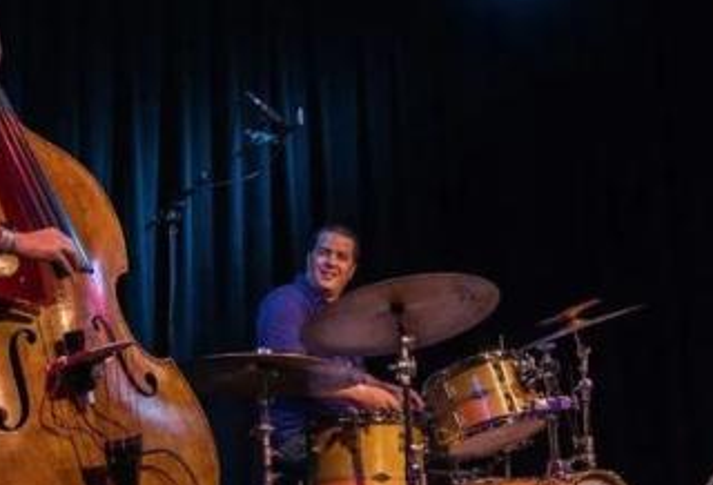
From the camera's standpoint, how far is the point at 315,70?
712cm

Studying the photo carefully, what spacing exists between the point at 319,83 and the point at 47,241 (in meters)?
4.49

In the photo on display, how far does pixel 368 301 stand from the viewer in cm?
385

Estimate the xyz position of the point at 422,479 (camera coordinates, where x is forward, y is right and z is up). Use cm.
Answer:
(401, 22, -79)

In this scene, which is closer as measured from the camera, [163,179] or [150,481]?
[150,481]

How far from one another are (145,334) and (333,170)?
64.0 inches

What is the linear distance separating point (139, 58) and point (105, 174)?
676 millimetres

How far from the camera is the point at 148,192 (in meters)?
6.19

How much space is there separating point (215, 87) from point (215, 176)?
50cm

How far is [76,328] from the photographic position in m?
2.88

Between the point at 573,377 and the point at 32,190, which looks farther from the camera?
the point at 573,377

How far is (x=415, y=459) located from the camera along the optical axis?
155 inches

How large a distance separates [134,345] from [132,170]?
332cm

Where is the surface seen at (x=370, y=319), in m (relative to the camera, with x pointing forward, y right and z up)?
(3.97, 0.05, -0.25)

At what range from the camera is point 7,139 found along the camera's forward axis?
119 inches

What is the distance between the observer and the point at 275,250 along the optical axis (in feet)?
22.4

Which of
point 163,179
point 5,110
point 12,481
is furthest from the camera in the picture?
point 163,179

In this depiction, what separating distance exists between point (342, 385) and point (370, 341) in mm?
282

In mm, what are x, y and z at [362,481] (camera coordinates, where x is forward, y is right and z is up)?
(4249, 19, -840)

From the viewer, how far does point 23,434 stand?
265 cm

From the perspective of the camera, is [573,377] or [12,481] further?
[573,377]

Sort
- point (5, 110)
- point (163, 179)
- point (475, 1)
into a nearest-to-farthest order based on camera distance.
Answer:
point (5, 110)
point (163, 179)
point (475, 1)

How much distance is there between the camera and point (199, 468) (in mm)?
2973
